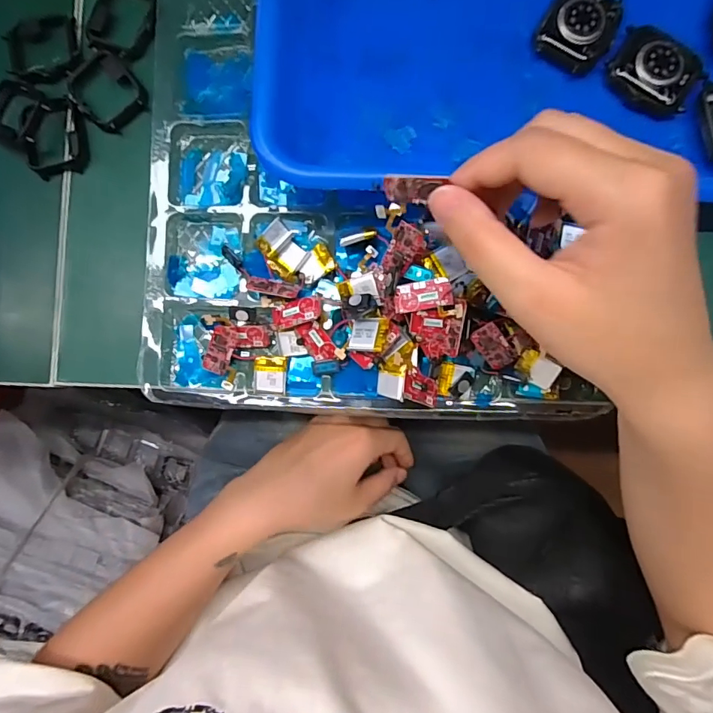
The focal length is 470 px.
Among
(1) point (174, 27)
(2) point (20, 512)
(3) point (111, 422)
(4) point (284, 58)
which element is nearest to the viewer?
(4) point (284, 58)

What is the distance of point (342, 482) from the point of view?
31.3 cm

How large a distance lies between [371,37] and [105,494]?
73.1 centimetres

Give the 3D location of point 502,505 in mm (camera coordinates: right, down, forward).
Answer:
(103, 106, 336)

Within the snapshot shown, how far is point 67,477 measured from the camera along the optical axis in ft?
2.34

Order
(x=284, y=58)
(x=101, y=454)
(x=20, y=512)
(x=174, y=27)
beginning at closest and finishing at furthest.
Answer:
(x=284, y=58) < (x=174, y=27) < (x=20, y=512) < (x=101, y=454)

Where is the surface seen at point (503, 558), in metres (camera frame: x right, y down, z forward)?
(0.104, 0.143, 0.335)

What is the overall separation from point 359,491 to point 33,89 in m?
0.32

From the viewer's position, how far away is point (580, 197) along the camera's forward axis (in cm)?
16.3

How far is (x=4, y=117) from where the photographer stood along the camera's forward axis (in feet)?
0.95

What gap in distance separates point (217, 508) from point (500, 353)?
205 mm

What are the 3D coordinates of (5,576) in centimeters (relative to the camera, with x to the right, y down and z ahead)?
(-44.4, 27.8, 57.8)

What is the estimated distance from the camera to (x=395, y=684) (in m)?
0.21

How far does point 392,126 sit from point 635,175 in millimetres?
137

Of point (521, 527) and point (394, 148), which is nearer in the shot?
point (394, 148)

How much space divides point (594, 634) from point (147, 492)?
25.96 inches

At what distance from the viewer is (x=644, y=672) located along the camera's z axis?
0.26 metres

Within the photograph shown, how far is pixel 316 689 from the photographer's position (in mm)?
200

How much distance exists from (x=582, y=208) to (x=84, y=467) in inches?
31.67

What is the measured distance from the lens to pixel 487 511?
338 mm

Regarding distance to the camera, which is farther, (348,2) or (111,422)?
(111,422)

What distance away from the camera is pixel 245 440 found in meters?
0.44

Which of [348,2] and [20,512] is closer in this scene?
[348,2]
